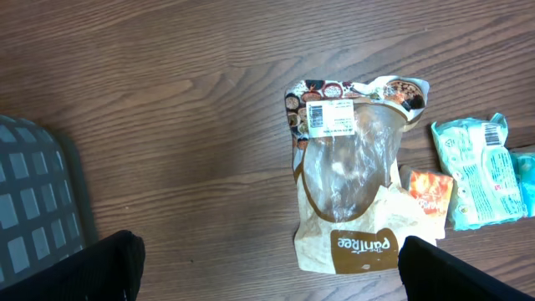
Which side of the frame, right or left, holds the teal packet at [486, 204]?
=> right
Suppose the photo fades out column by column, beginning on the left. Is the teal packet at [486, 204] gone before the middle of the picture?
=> no
